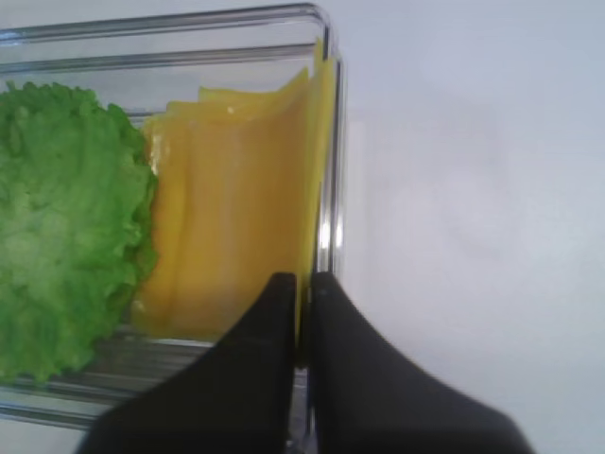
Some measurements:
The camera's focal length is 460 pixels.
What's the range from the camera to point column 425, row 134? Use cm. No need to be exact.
About 20 cm.
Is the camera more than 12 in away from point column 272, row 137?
No
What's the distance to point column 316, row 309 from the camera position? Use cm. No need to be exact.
About 10 cm.
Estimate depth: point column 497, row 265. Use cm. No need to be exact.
Roughly 18 cm from the viewpoint.
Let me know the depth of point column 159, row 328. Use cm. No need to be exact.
17 cm from the camera.
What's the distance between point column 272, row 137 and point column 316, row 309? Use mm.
About 95 mm apart.
